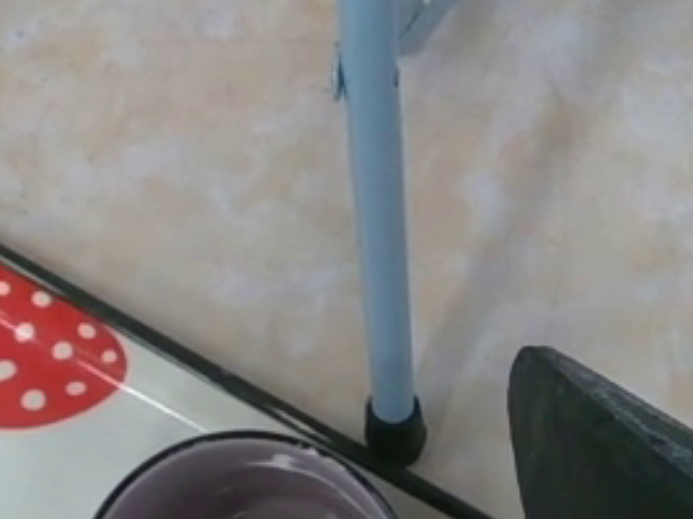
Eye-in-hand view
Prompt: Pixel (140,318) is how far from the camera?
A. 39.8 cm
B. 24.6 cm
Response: A

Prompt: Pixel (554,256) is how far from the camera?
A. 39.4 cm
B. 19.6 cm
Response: A

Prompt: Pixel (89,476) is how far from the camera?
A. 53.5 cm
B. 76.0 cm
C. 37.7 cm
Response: C

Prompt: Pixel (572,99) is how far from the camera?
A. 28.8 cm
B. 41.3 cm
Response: B

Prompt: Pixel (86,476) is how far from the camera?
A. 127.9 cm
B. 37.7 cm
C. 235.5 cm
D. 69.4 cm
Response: B

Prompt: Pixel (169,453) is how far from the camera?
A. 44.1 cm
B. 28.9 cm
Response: B

